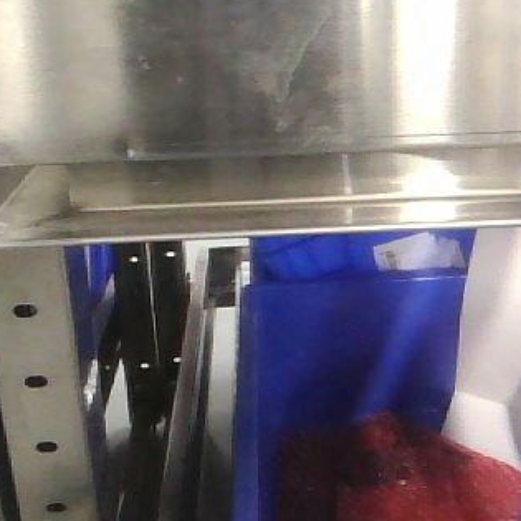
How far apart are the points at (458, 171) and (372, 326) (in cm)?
61.7
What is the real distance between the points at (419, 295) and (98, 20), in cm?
68.8
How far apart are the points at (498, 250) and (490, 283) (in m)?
0.037
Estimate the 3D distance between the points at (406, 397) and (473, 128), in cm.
71.4
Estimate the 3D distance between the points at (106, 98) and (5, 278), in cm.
21.8
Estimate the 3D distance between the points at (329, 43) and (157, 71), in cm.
5.9
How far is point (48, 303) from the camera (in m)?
0.457
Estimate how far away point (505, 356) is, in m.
0.884
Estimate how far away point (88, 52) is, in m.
0.271
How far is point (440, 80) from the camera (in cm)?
27.9
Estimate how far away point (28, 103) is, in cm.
27.4
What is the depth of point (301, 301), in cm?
90.3
